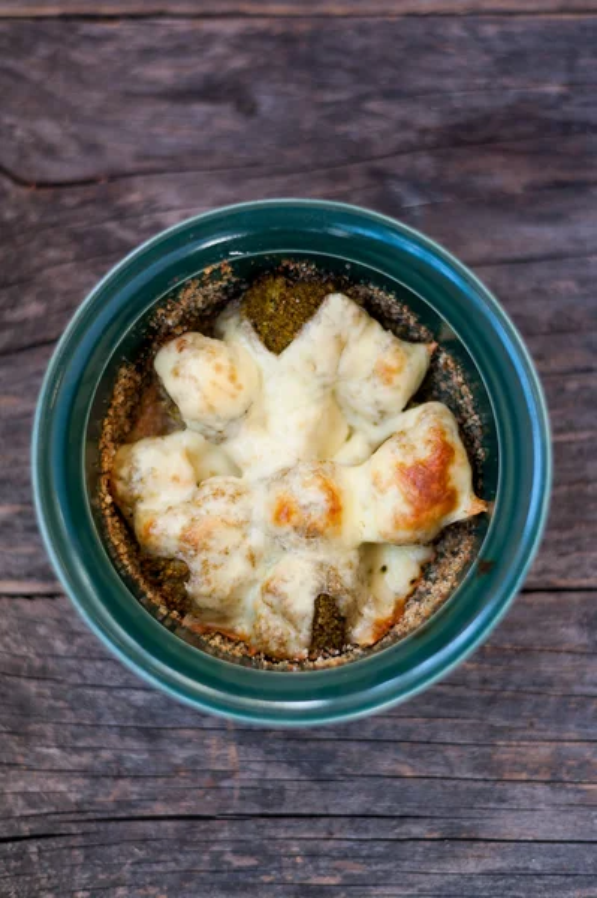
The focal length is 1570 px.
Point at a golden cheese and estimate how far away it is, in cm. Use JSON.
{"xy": [298, 476], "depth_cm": 46.3}
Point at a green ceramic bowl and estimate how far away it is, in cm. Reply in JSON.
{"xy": [437, 307], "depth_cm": 47.3}
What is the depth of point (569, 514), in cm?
53.7
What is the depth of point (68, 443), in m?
0.463
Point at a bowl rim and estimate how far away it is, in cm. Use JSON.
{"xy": [332, 674], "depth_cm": 46.8}
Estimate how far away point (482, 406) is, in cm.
47.6
